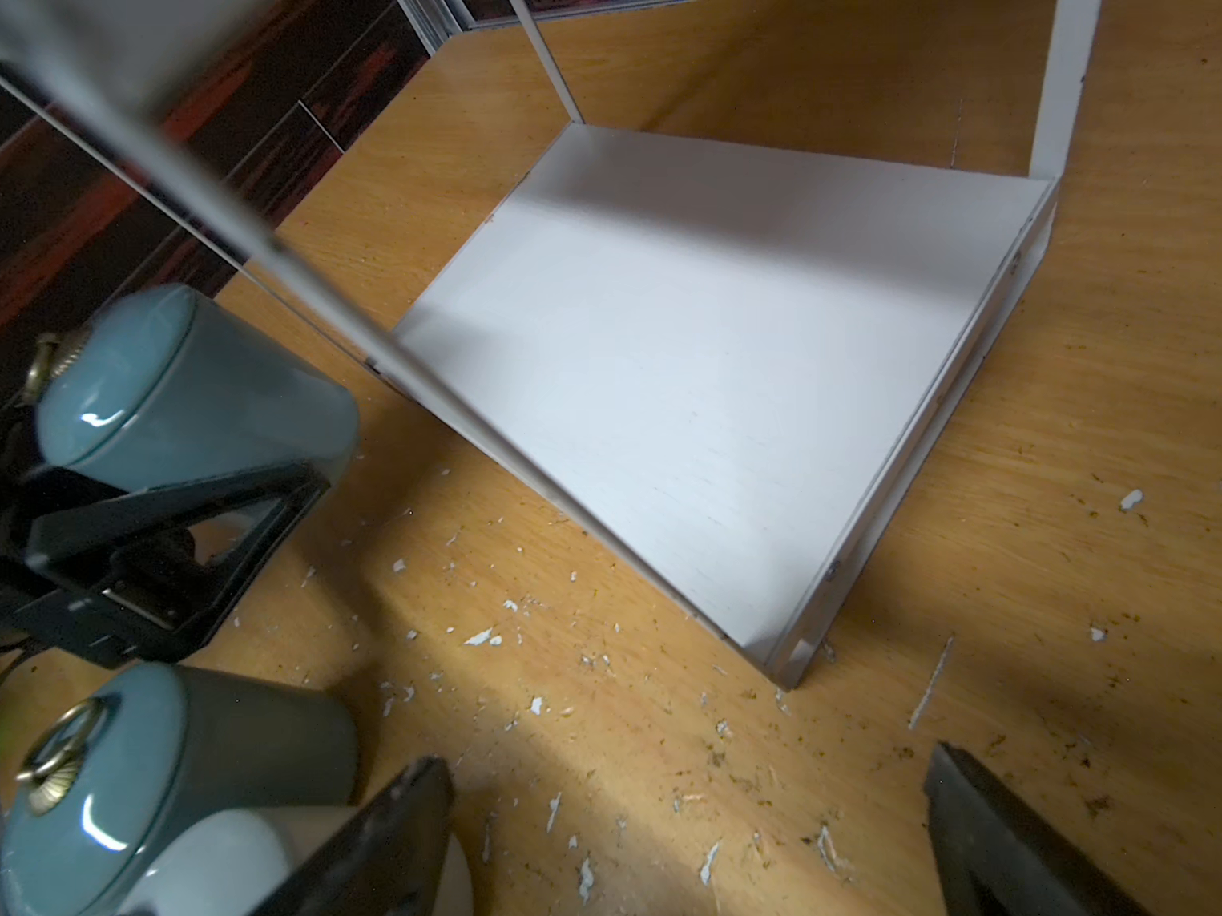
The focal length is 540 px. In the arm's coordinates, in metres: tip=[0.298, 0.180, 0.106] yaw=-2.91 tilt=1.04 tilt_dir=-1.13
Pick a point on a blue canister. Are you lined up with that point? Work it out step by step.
Blue canister: pixel (177, 398)
Going straight down, the gripper lands at: (783, 804)
Error right in the image ≈ -0.180 m
Error up in the image ≈ 0.112 m
Image right, in the arm's axes = (cos(yaw), sin(yaw)) = (cos(-2.91), sin(-2.91)) = (-0.973, -0.230)
Image up, in the arm's axes = (-sin(yaw), cos(yaw)) = (0.230, -0.973)
Move = error right × image right + error up × image up = -0.180 × (-0.973, -0.230) + 0.112 × (0.230, -0.973) = (0.201, -0.068) m
New position = tip + move = (0.298, 0.180) + (0.201, -0.068) = (0.499, 0.112) m
Length of the move = √(0.201² + (-0.068)²) = 0.212 m
Lined up (within 0.02 m)? 0.212 ≥ 0.02, so no
